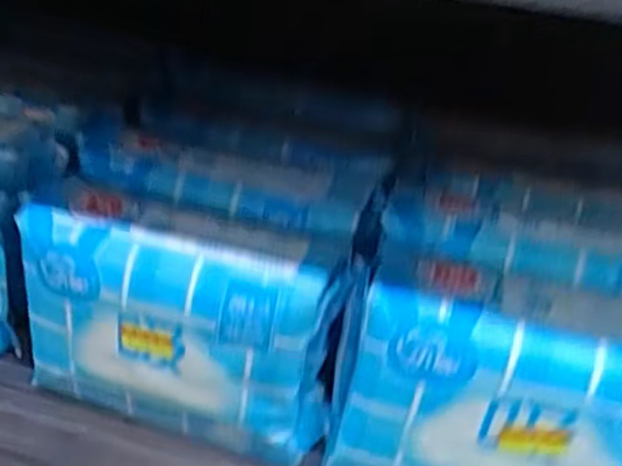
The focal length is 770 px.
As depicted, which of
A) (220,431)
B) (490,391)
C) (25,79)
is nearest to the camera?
(490,391)

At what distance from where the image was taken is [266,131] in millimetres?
385

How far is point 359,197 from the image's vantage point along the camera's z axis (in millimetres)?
336

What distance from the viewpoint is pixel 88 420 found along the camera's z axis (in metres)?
0.328

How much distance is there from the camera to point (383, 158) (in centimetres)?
37.6

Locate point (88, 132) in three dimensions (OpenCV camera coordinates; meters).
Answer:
(-0.106, -0.048, 0.362)

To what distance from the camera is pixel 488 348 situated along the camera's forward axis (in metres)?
0.272

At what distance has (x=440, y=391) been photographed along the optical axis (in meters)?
0.279

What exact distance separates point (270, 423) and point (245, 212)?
86 millimetres

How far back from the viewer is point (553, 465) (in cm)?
28.1

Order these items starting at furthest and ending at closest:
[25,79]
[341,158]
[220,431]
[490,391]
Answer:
1. [25,79]
2. [341,158]
3. [220,431]
4. [490,391]

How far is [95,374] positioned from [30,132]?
0.401 feet

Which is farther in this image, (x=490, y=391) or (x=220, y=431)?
(x=220, y=431)

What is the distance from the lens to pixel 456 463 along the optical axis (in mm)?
290

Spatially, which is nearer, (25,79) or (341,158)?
(341,158)

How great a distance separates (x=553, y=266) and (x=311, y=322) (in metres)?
0.096

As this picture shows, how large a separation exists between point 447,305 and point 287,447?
0.091 metres

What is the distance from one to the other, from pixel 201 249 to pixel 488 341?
0.341ft

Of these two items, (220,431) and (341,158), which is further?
(341,158)

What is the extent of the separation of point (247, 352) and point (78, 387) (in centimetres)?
9.1

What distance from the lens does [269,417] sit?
11.79 inches

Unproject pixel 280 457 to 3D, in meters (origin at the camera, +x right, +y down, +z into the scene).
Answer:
(-0.013, 0.093, 0.316)

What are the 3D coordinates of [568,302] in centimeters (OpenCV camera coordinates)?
(9.0, 2.6, 29.5)
